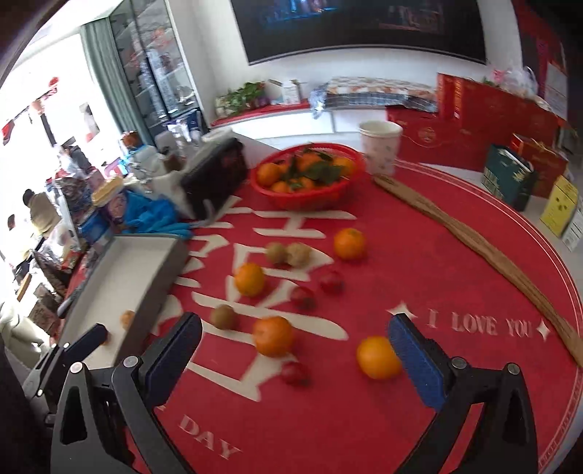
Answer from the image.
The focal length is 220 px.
Query: Suppose each object is pasted where the other one was. Is the small brown fruit at [223, 318] now to the right or left of the orange at [377, 359]?
Result: right
Query: Moving the center of a region of interest from the orange at [377, 359] over to the small brown fruit at [223, 318], is the horizontal move to the left or right?
Result: left
